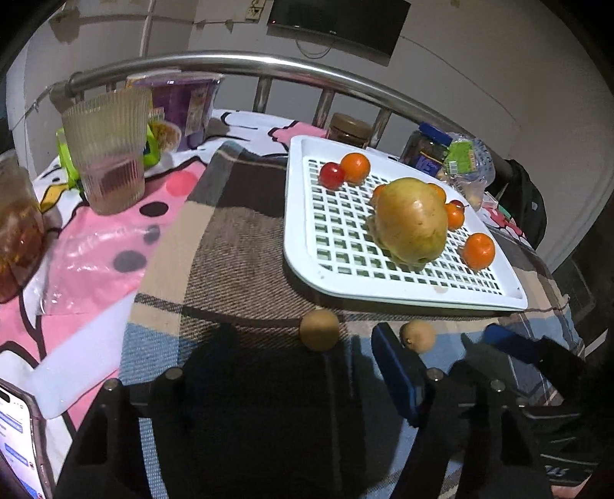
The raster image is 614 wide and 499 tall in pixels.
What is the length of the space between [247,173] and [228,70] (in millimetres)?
343

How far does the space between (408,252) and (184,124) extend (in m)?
0.295

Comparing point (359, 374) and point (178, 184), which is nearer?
point (359, 374)

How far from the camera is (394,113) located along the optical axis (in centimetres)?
45.5

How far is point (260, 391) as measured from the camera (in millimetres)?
117

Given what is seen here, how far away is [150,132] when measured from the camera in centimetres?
20.4

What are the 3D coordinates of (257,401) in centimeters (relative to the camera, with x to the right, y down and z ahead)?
(-2.5, 7.6, 11.3)

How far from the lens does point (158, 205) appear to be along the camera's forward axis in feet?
0.623

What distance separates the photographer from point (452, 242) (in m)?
0.266

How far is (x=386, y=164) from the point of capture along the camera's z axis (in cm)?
31.7

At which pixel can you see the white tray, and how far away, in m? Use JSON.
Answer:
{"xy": [299, 245], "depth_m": 0.149}

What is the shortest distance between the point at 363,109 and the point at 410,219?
443 mm

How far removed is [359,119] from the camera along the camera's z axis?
47.3 cm

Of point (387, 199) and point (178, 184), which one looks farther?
point (178, 184)

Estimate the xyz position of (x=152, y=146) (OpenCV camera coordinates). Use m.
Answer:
(-0.172, -0.134, 0.203)

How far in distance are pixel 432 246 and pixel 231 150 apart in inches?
9.86

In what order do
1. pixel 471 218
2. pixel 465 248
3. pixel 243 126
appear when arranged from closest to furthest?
pixel 465 248 < pixel 471 218 < pixel 243 126

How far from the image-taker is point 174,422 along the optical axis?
0.050 metres
